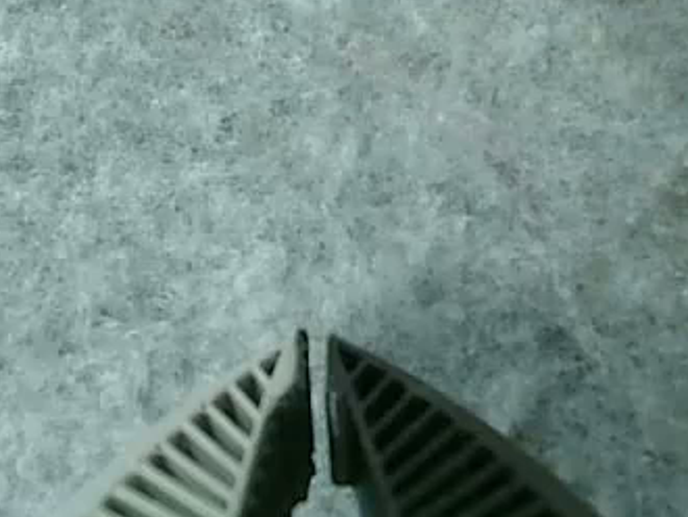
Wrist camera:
Is the camera more than 30 cm away from the surface at (428, 190)? Yes or no?
no
Work out how far the surface at (616, 165) is from the surface at (48, 249).
9.6 cm
Distance, the surface at (620, 461) to the surface at (597, 46)?
6.9 cm
Camera-to-surface at (48, 249) range?
16.2 cm
